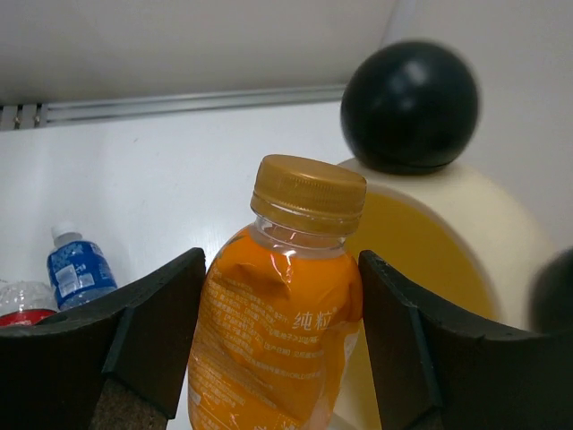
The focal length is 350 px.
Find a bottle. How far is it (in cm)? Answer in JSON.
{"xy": [281, 306], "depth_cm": 11.0}
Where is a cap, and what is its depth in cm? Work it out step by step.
Position in the image: (309, 196)
Opposite edges: (255, 183), (362, 208)
Span in the image = sqrt((362 - 255)^2 + (208 - 183)^2) = 110 px
Real span: about 3.9 cm
Distance = focal length * real span / span in the image = 350 * 3.9 / 110 = 12.4 cm
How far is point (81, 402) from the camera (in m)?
0.07
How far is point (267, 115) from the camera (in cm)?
66.7
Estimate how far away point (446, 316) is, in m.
0.08
